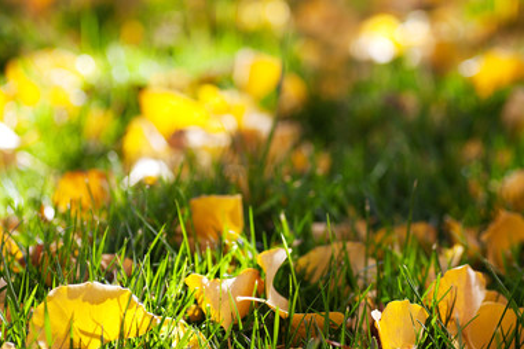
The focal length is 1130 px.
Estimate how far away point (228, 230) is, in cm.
64.8
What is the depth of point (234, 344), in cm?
57.4
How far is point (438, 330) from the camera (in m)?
0.562
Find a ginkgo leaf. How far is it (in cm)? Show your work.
Position in the image: (88, 318)
Edge pixels: (30, 323), (157, 316)
Apparent span = sqrt((157 - 30)^2 + (323 - 316)^2) = 127 px
True span: about 6.1 cm
Distance from the camera = focal length * true span / apparent span = 1130 * 6.1 / 127 = 54.3 cm
